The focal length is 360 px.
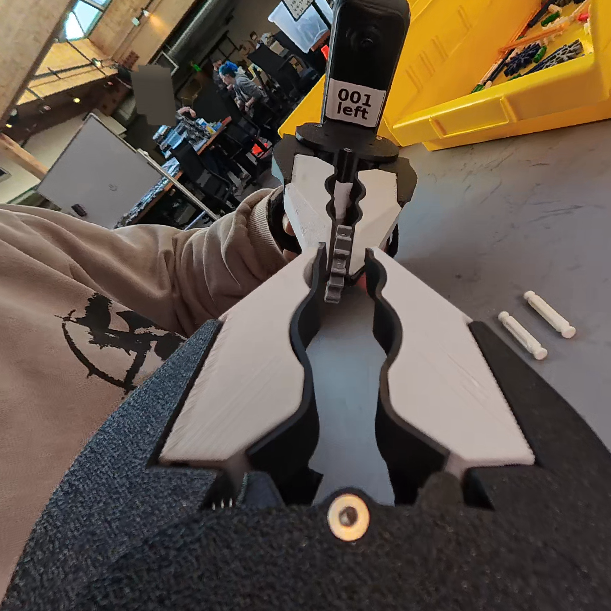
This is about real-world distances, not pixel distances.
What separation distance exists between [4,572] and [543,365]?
0.981 ft

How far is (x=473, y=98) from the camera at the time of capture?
0.822 ft

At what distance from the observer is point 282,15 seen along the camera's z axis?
237.1 centimetres

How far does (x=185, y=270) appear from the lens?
418 mm

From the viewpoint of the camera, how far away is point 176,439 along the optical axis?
0.07 metres

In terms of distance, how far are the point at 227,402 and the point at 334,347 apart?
214mm

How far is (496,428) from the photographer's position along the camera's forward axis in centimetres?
6.6

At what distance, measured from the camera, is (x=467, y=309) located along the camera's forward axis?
0.689 feet

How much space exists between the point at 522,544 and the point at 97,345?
13.08 inches

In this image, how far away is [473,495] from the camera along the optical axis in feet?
0.20

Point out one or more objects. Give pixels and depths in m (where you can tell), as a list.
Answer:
- yellow bins [522, 68]
- beige sleeve [198, 253]: 0.415 m
- grey toothed connector [339, 263]: 0.153 m

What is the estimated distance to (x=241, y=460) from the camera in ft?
0.22

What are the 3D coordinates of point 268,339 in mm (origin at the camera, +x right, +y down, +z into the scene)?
(-8, 8, 92)

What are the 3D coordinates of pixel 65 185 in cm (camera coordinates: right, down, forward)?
(-176.4, -92.2, 290.9)

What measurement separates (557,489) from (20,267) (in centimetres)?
38.6
